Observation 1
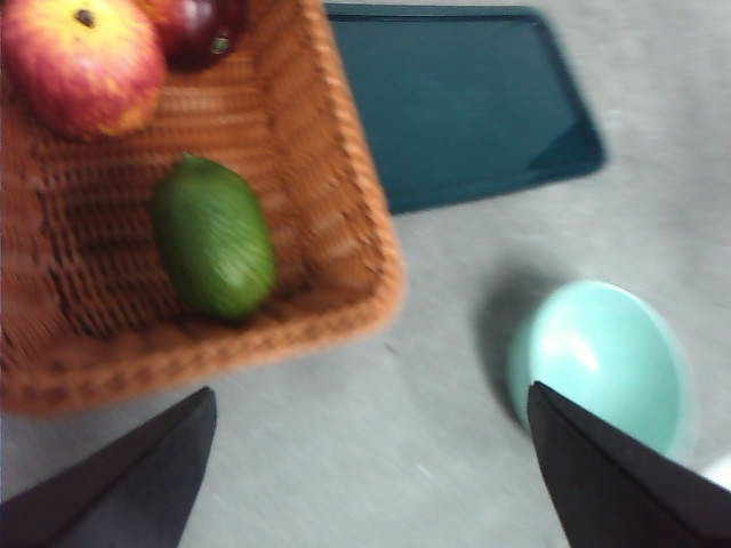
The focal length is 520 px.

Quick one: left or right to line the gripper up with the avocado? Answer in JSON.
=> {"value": "left"}
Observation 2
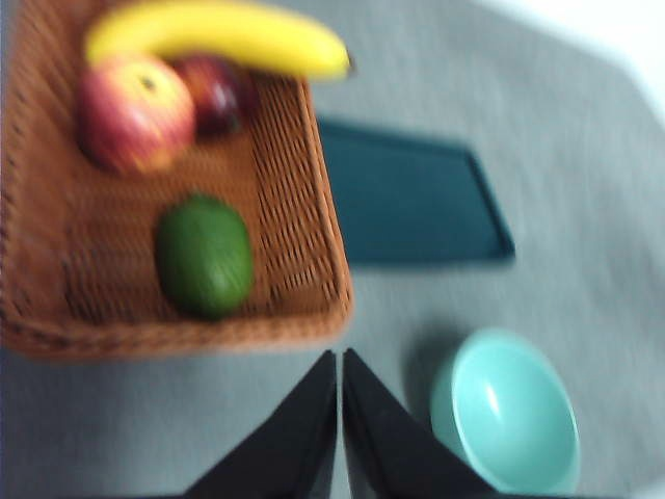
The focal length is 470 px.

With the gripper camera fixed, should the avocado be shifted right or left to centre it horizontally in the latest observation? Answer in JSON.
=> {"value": "right"}
